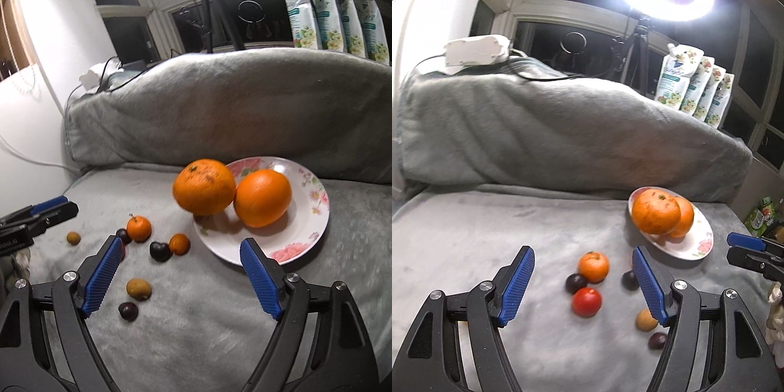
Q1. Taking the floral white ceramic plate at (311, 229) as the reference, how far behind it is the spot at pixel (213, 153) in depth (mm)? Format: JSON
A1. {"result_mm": 120}

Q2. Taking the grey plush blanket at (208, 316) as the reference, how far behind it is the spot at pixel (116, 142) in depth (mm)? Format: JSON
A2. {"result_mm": 224}

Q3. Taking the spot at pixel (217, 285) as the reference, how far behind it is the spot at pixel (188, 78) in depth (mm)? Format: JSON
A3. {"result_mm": 33}

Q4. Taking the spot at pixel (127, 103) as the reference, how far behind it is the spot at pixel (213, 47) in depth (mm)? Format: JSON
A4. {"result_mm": 490}

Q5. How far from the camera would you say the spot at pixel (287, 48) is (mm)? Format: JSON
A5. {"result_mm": 163}

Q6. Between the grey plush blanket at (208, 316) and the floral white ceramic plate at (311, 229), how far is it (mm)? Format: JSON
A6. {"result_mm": 147}

